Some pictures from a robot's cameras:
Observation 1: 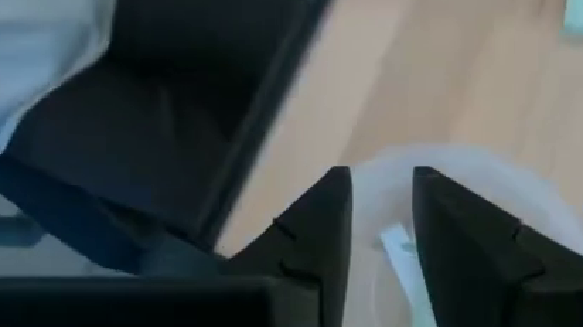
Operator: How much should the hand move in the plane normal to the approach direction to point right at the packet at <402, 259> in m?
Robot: Aligning the claw with the packet at <402, 259> in the gripper's frame takes 0.020 m right and 0.081 m down.
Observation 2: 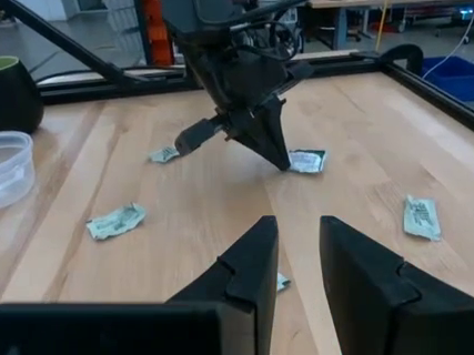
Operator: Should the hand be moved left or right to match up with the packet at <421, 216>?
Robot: In this image, the packet at <421, 216> sits on the gripper's right.
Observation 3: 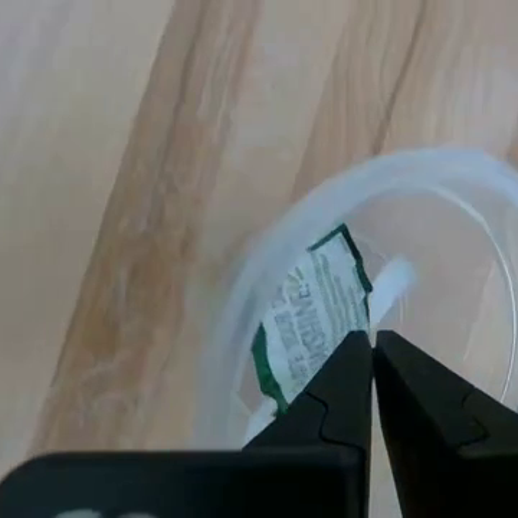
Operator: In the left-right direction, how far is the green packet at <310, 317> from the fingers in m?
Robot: The arm's lateral step to align the jaws with the green packet at <310, 317> is 0.015 m left.
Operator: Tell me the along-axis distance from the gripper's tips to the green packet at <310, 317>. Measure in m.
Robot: Depth-wise, along the approach, the green packet at <310, 317> lies in front of the fingers by 0.024 m.
